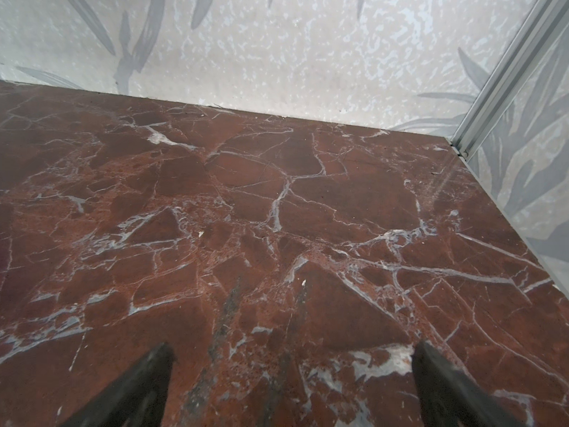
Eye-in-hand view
Which is closer to the camera if you compare the surface at (466, 401) and the surface at (115, 194)? surface at (466, 401)
Identify whichever of the surface at (14, 306) and the surface at (226, 121) lies farther from the camera. surface at (226, 121)
In terms of distance to the camera, which is greater: the surface at (49, 165) or the surface at (506, 142)? surface at (506, 142)
